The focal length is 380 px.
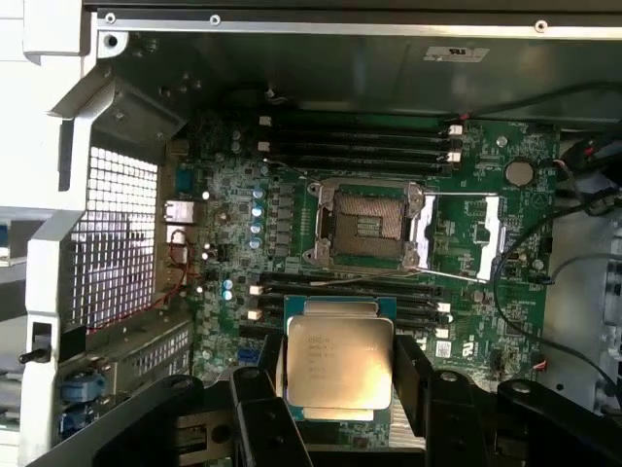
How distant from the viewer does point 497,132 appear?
0.304 metres

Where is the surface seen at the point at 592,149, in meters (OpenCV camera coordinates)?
(0.194, -0.061, 0.260)

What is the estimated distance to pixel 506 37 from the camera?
15.8 centimetres

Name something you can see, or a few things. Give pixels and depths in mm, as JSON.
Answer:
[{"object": "bare socket", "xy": [367, 225], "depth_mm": 312}, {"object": "cpu", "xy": [339, 365], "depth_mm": 134}]

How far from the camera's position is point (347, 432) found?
0.323 metres

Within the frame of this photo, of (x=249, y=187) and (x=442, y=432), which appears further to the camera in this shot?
(x=249, y=187)

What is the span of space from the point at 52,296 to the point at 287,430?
0.160 metres

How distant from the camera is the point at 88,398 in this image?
0.700 feet

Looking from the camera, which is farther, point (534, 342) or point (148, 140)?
point (534, 342)

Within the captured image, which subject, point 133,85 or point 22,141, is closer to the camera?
point 133,85

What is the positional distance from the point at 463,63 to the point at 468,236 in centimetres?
14.3

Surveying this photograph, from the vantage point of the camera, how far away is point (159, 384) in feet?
0.316

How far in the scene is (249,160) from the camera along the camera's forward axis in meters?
0.327

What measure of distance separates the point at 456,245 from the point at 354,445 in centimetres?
18.9

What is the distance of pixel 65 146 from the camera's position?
19.7 centimetres

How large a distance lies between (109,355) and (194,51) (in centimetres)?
18.9

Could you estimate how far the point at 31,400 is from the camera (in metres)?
0.184

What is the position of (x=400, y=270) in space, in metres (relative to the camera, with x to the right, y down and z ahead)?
(0.074, 0.027, 0.311)
